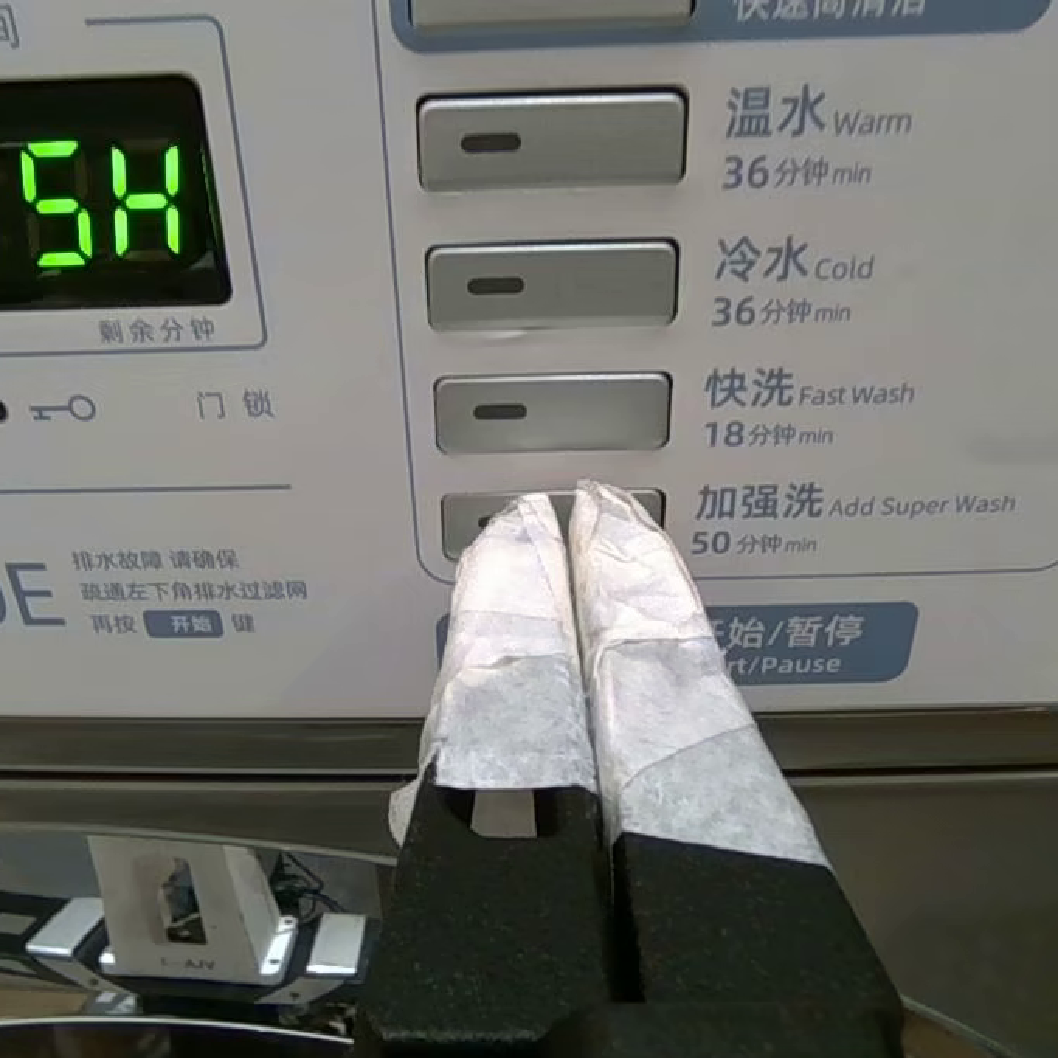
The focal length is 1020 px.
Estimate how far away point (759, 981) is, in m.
0.068
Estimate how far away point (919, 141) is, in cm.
11.3
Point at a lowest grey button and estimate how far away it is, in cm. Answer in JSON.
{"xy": [598, 281], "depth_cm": 12.2}
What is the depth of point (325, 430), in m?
0.132
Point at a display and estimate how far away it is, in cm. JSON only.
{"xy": [13, 196], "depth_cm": 12.0}
